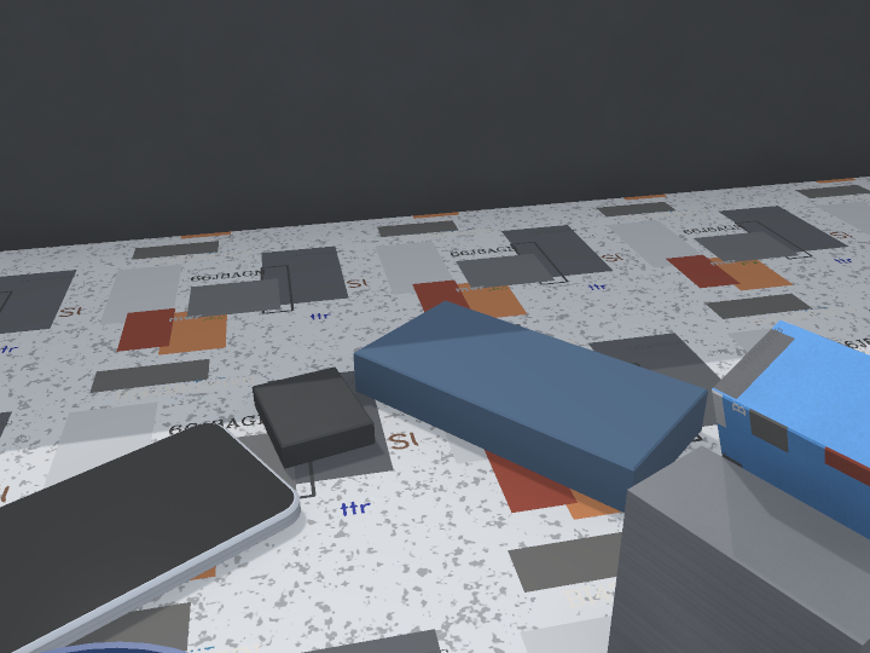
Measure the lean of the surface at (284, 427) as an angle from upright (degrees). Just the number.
90
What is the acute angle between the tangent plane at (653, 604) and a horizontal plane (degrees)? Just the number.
90
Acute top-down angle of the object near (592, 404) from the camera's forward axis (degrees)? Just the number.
51
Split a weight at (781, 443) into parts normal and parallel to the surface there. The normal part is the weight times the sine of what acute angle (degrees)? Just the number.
23
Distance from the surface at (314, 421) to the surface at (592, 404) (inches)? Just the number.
4.6
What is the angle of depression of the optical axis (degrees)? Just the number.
28
